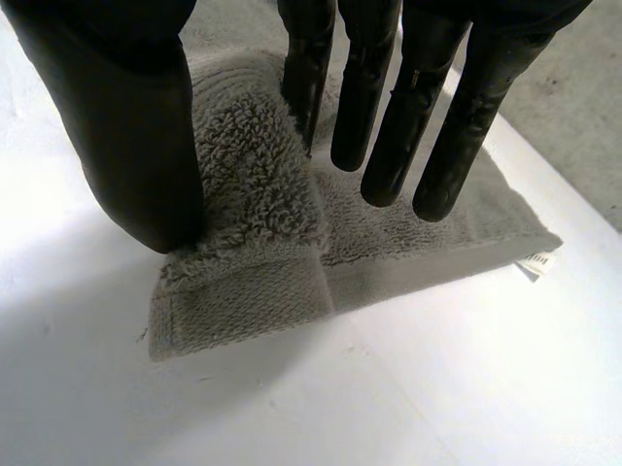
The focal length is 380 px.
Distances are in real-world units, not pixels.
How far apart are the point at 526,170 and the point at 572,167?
0.334ft

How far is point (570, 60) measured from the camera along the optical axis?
20.56 inches

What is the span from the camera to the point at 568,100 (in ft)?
1.759

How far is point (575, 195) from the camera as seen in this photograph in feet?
1.788

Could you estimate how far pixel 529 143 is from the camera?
578 mm

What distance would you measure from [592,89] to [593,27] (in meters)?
0.078

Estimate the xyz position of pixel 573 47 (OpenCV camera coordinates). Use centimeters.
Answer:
(36.2, -24.9, 51.6)

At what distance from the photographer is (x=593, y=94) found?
1.698 feet

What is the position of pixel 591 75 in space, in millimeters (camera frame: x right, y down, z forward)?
(384, -209, 512)

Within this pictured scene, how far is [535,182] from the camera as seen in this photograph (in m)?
0.511

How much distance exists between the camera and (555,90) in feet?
1.781

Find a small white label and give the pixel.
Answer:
[535,263]

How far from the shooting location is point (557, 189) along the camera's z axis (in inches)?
20.70
